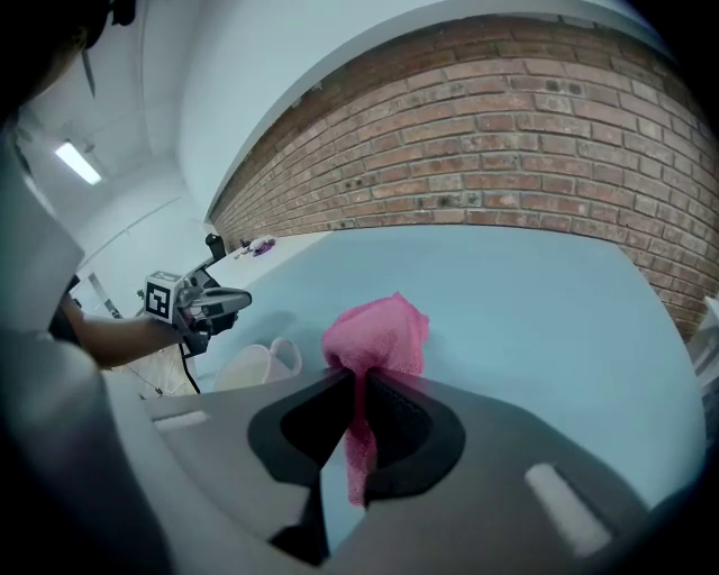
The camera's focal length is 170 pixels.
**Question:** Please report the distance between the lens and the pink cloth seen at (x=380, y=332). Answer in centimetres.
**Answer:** About 11.1 cm

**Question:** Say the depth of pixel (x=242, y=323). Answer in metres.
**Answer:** About 0.393 m

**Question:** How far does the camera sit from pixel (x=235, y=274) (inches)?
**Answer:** About 31.6 in

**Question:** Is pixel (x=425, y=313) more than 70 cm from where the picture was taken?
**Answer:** No

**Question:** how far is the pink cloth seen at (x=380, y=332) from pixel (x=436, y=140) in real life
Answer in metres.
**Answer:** About 0.603 m

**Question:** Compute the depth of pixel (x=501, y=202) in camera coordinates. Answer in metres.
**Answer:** About 0.401 m

